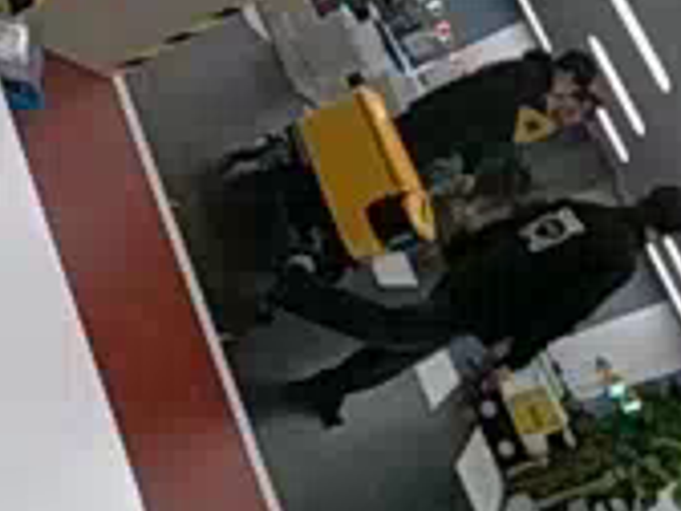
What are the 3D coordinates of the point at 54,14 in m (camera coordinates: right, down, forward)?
(-0.831, -0.704, 2.429)

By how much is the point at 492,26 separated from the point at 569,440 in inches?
304.93

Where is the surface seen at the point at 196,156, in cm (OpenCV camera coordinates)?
(-63.3, -43.3, 380.3)

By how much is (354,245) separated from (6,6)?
7.045ft

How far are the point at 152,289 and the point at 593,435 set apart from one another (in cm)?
699.5

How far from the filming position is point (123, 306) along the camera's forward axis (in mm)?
2499

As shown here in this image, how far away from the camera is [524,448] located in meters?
8.646

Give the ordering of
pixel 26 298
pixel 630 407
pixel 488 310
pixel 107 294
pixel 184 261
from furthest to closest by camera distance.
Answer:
pixel 630 407 > pixel 488 310 > pixel 184 261 > pixel 107 294 > pixel 26 298

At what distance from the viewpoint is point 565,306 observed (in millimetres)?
3690

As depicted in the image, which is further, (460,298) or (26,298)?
(460,298)

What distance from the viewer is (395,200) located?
4025mm

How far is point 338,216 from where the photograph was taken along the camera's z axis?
160.20 inches

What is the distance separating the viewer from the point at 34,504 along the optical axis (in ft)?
1.378

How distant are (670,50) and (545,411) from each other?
327.4 cm

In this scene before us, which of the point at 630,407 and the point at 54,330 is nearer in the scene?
the point at 54,330

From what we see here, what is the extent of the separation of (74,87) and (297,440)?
5.331 feet

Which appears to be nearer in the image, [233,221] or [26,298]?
[26,298]

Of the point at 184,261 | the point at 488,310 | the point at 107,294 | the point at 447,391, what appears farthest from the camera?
the point at 447,391

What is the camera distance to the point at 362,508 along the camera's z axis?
13.081 ft

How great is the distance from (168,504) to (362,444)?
2.194 metres

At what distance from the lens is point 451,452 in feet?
21.665

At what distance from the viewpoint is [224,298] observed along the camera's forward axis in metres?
3.407

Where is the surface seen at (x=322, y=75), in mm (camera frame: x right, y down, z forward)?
(-160, -1429, 6996)
